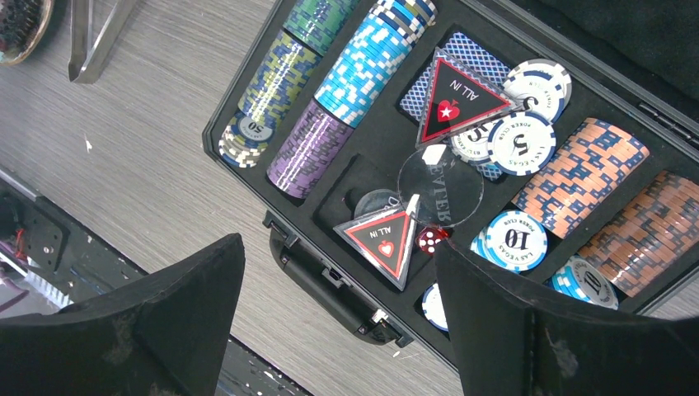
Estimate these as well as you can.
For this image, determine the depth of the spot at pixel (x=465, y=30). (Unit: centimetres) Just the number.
23.3
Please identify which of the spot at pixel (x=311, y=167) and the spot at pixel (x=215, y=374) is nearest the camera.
spot at pixel (x=215, y=374)
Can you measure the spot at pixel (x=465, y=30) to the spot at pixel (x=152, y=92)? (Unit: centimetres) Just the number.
32.5
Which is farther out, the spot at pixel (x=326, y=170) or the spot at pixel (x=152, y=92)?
spot at pixel (x=152, y=92)
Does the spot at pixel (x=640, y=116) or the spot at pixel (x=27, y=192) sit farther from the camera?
spot at pixel (x=27, y=192)
